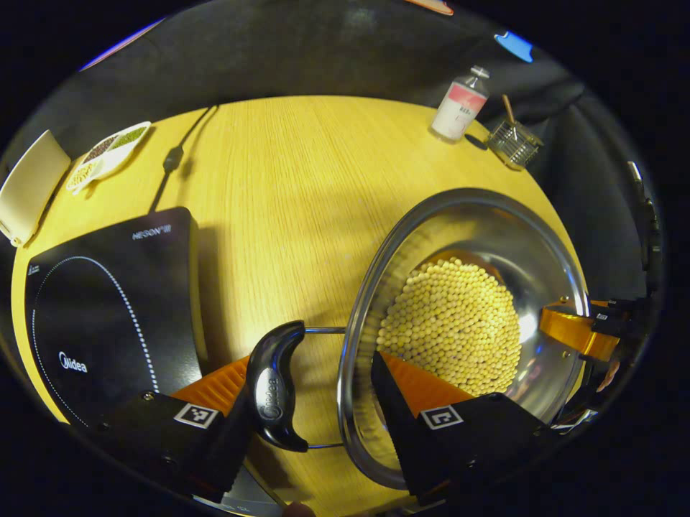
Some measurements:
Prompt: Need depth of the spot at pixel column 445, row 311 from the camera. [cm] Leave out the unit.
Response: 17.3

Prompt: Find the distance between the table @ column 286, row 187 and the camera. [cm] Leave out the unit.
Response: 21.5

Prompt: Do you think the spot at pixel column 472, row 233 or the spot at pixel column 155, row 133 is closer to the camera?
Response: spot at pixel column 472, row 233

